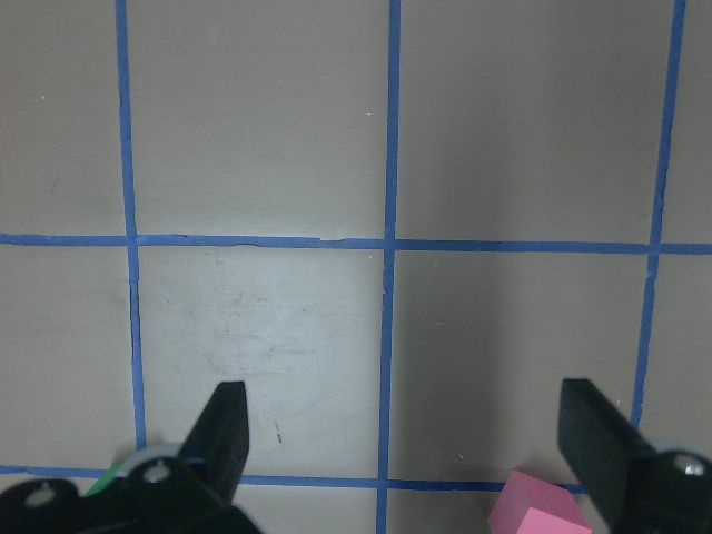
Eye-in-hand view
measured distance the surface at (295, 441) to the surface at (72, 422) (cm) = 21.9
the surface at (295, 441) z-depth (cm) = 50.5
the surface at (16, 89) z distance from camera (cm) = 46.1
the surface at (146, 284) camera distance (cm) = 48.5
lens-to-surface at (72, 422) distance (cm) = 50.8
depth of the surface at (660, 385) (cm) = 48.7
